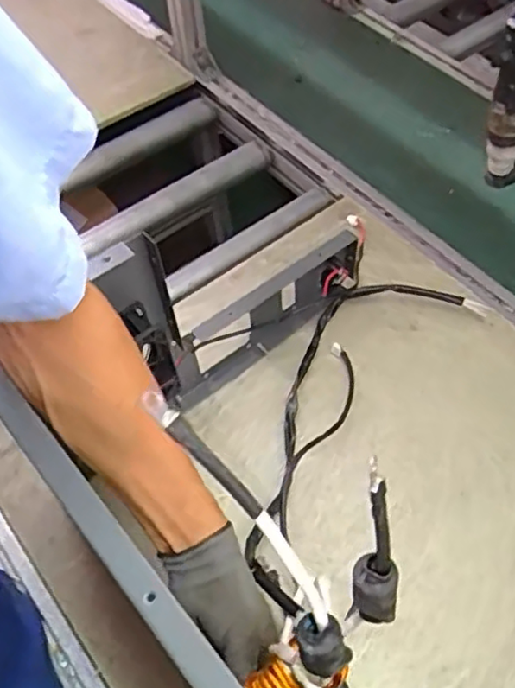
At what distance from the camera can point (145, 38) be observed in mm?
1178

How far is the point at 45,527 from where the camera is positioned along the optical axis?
0.670 meters

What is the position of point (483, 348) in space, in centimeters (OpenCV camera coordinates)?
(28.3, 0.6, 78.0)

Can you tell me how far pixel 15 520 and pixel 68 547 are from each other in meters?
0.062

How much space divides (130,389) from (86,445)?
0.054 m

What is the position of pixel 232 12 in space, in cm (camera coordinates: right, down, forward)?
(-4.7, -64.5, 126.1)

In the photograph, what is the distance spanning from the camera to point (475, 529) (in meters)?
0.659

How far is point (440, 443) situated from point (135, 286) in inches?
15.04

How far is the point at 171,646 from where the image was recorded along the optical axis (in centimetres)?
35.6

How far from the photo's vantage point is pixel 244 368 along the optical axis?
0.768 meters

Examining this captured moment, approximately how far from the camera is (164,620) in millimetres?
364

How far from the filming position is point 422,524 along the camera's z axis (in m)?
0.669

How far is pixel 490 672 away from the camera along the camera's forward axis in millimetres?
580

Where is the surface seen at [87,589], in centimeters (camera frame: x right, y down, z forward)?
(-16.9, 24.7, 64.5)

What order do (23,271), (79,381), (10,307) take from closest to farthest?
(23,271) < (10,307) < (79,381)

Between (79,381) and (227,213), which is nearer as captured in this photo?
(79,381)

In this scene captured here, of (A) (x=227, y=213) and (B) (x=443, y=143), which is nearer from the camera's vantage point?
(B) (x=443, y=143)

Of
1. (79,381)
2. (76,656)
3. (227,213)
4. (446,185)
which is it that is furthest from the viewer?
(227,213)

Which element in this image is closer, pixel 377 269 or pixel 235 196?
pixel 377 269

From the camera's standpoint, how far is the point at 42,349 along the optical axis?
430 mm

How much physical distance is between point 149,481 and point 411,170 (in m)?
0.696

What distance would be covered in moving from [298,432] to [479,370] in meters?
0.242

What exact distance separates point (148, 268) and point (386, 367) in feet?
1.113
